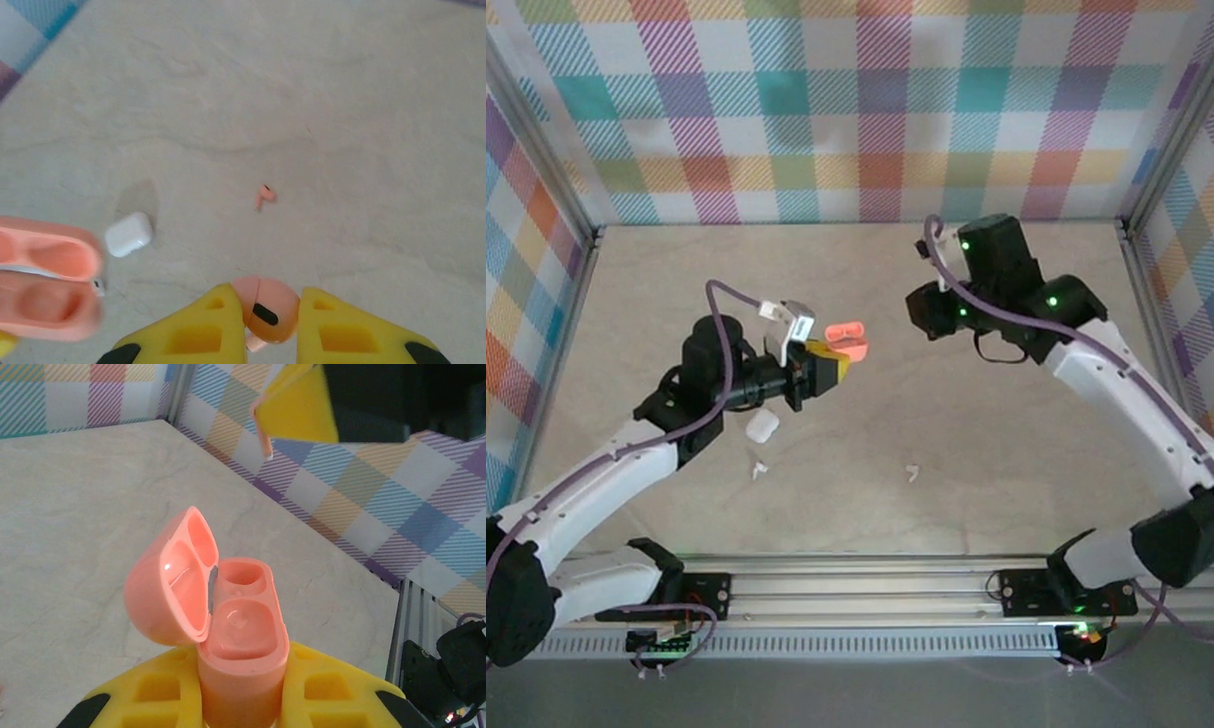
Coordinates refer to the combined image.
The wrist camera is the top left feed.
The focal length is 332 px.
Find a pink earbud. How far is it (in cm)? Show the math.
Position in the image: (270, 315)
Edges: (263, 277), (277, 342)
Size in the image = √((277 − 263)² + (342 − 277)²) = 66 px
True size ≈ 1.6 cm
Depth = focal length × true size / size in the image = 332 × 1.6 / 66 = 8.0 cm
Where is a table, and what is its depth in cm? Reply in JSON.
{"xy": [395, 106], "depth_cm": 41.0}
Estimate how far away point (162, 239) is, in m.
0.417
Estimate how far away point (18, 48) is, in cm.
61.3
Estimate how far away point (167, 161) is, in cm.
45.6
